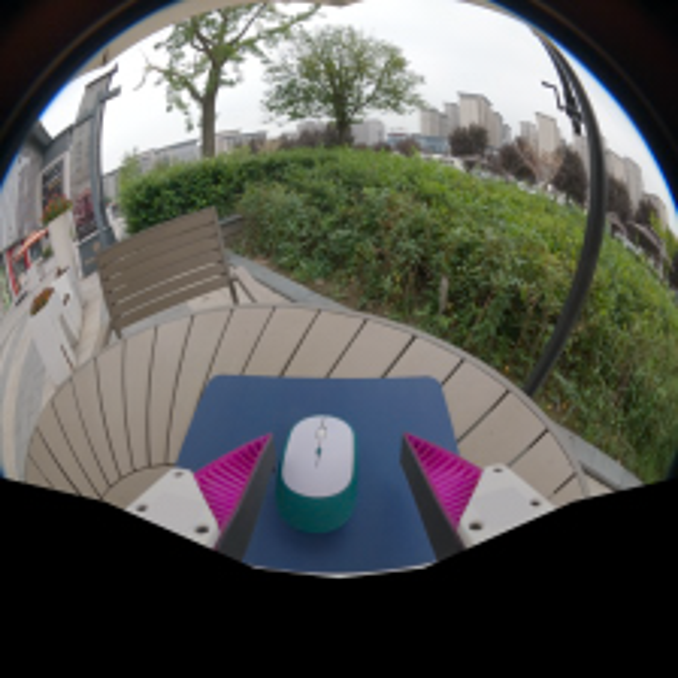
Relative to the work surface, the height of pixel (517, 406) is 0.0 centimeters.
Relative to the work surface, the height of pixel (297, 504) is 3.8 centimeters.
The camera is 21.3 centimeters above the work surface.
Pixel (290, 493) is 4.4 centimeters above the work surface.
